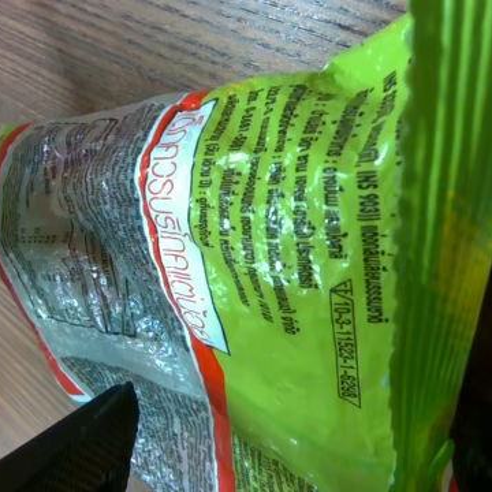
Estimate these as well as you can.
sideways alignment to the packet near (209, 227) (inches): 0.5 to the left
